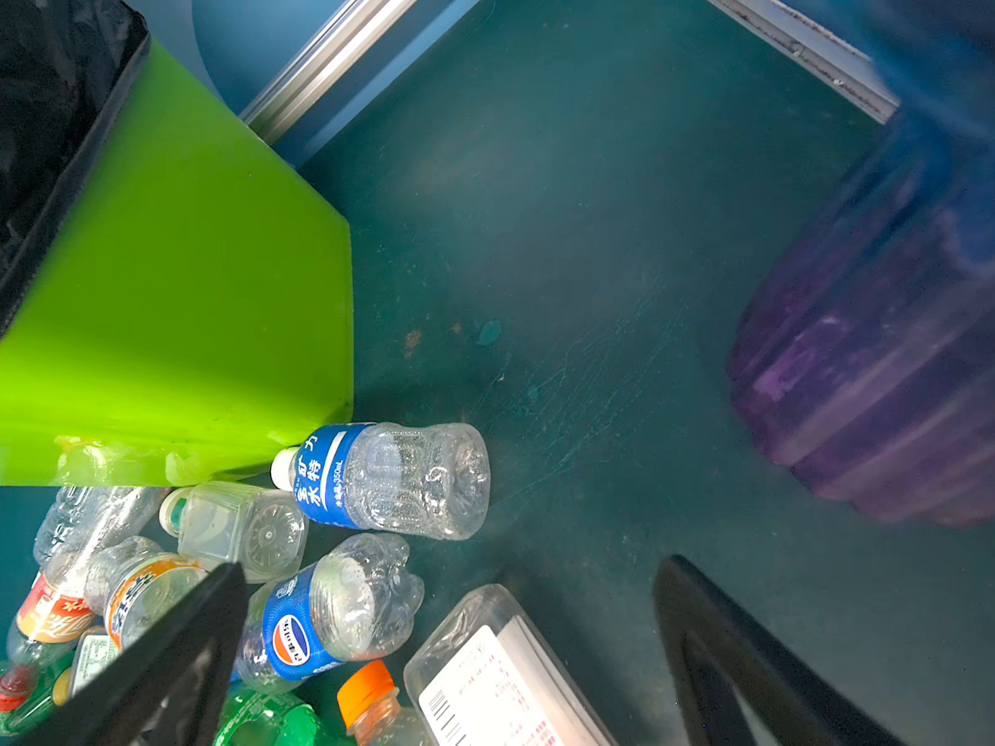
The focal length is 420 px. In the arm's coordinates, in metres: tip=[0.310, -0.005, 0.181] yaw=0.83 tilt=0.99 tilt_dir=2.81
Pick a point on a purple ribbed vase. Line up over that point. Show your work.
Purple ribbed vase: pixel (883, 361)
Spot straight below the gripper: (593, 553)
Error right in the image ≈ 0.098 m
Error up in the image ≈ 0.042 m
Image right, in the arm's axes = (cos(yaw), sin(yaw)) = (cos(0.83), sin(0.83)) = (0.675, 0.738)
Image up, in the arm's axes = (-sin(yaw), cos(yaw)) = (-0.738, 0.675)
Move = error right · image right + error up · image up = 0.098 · (0.675, 0.738) + 0.042 · (-0.738, 0.675) = (0.035, 0.101) m
New position = tip + move = (0.310, -0.005) + (0.035, 0.101) = (0.345, 0.096) m
Length of the move = √(0.035² + 0.101²) = 0.107 m
Lined up already (within 0.02 m)? 0.107 ≥ 0.02, so no
